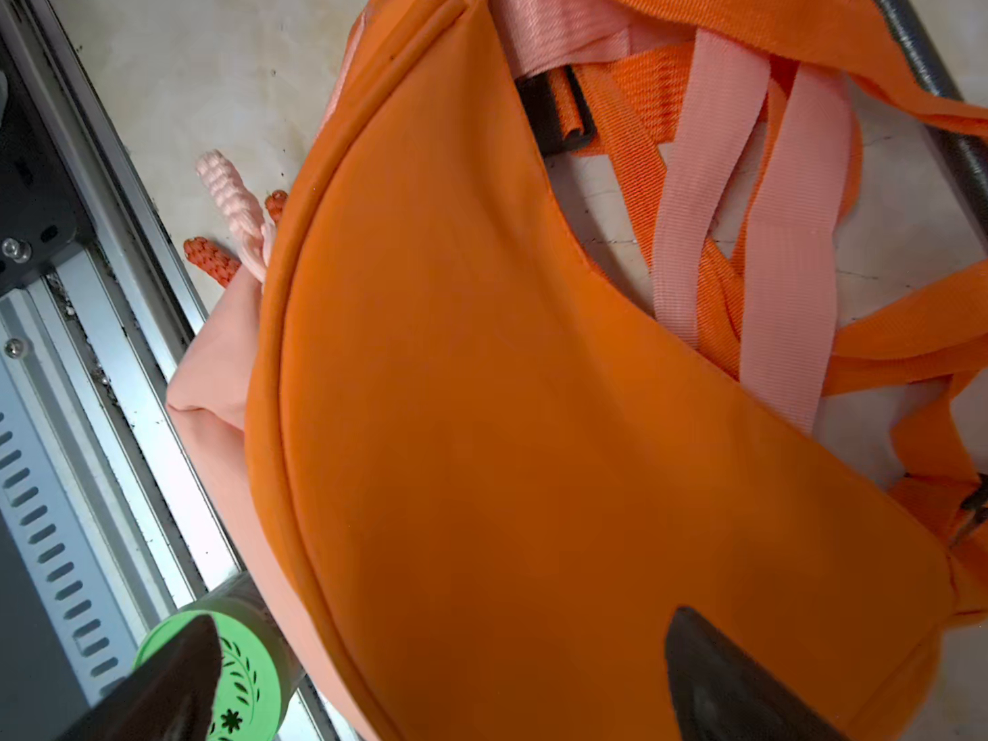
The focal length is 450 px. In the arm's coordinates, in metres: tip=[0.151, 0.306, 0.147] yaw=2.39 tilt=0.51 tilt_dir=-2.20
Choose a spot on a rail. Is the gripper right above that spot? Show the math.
Rail: at (146, 423)
Spot straight below the gripper: (454, 508)
Gap right in the picture ≈ -0.169 m
Gap up in the picture ≈ 0.038 m
Picture right, in the arm's axes = (cos(yaw), sin(yaw)) = (cos(2.39), sin(2.39)) = (-0.731, 0.683)
Picture up, in the arm's axes = (-sin(yaw), cos(yaw)) = (-0.683, -0.731)
Move = gap right · picture right + gap up · picture up = -0.169 · (-0.731, 0.683) + 0.038 · (-0.683, -0.731) = (0.098, -0.143) m
New position = tip + move = (0.151, 0.306) + (0.098, -0.143) = (0.249, 0.163) m
Distance to move = √(0.098² + (-0.143)²) = 0.173 m
Lined up (within 0.02 m)? 0.173 ≥ 0.02, so no
